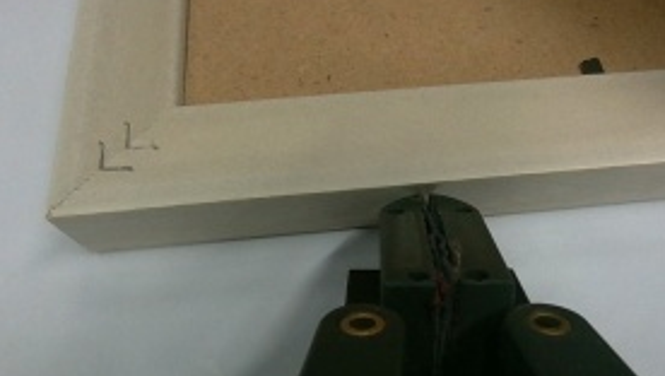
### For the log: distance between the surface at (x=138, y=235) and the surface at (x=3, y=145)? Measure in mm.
Estimated: 72 millimeters.

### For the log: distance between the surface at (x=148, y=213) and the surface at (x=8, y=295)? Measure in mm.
Estimated: 63 millimeters.

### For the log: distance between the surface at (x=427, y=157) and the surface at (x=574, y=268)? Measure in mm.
Estimated: 58 millimeters.

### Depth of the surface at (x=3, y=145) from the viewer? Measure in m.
About 0.182 meters.

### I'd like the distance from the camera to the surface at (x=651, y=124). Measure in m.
Maybe 0.118 meters.

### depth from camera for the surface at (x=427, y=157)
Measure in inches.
It's about 4.6 inches away.

